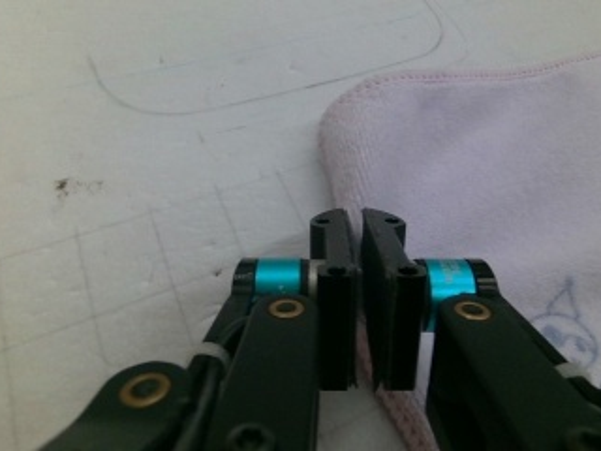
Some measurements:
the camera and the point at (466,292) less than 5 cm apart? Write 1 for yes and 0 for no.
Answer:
0
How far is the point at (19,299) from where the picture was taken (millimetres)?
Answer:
102 mm
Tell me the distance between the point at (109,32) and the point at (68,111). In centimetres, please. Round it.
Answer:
4 cm
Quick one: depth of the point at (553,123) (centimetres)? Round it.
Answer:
15 cm
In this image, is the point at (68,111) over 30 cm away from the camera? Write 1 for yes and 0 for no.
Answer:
0
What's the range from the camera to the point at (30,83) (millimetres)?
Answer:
137 mm
